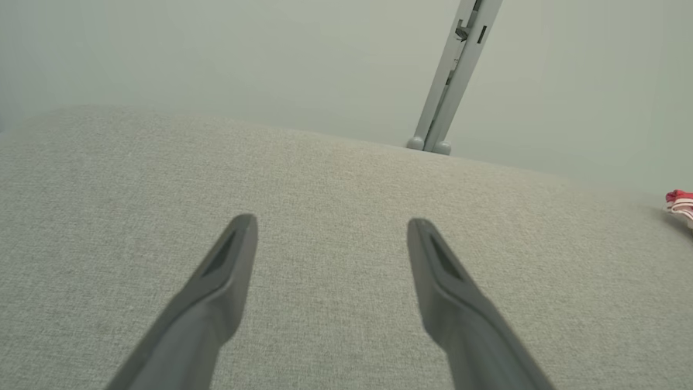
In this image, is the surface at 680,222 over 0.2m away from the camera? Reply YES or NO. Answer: YES
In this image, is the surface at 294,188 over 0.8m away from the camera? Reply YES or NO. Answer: NO
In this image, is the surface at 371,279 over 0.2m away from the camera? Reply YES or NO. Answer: YES
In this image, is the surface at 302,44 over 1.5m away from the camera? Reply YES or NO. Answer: NO
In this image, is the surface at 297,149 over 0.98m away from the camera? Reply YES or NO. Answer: NO
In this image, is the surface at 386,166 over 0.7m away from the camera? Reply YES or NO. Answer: NO
